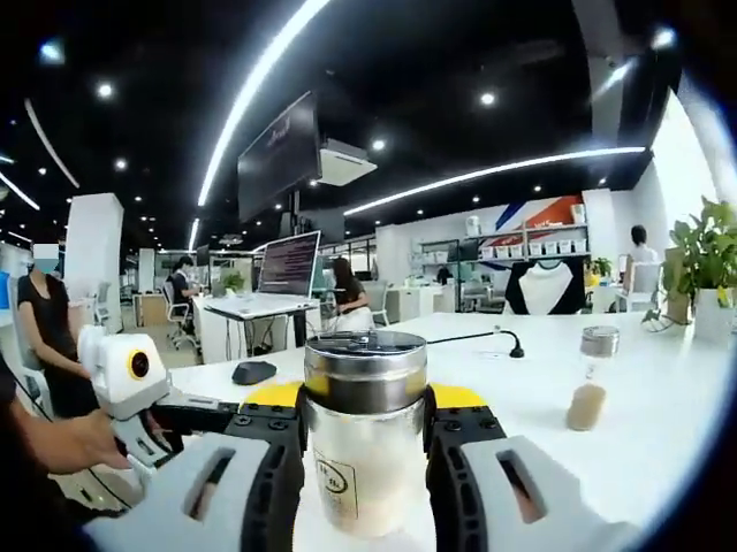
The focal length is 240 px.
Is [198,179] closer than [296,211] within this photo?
No

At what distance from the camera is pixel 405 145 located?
3276mm

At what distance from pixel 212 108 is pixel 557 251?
578.1 centimetres

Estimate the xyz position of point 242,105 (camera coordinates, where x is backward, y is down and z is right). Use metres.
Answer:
(-1.586, -1.543, -1.117)

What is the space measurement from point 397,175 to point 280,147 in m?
3.889

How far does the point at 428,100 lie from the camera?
224.2cm

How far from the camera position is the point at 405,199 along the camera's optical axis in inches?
210.17

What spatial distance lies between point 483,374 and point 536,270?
3.034 ft

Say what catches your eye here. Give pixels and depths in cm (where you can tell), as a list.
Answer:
- bottle [366, 454]: 7.8 cm
- person [46, 344]

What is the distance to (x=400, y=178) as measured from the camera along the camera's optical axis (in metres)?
4.387

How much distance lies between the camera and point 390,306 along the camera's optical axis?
374.1 centimetres

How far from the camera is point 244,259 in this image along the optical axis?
6.380 meters

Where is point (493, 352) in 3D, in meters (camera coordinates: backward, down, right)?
(-0.513, 0.188, 0.310)

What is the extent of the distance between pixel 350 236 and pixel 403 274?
1.673 meters

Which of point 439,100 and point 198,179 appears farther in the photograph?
point 198,179

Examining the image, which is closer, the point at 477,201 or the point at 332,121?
the point at 332,121

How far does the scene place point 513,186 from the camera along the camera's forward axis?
4356 millimetres

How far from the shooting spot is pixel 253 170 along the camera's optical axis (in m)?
0.877
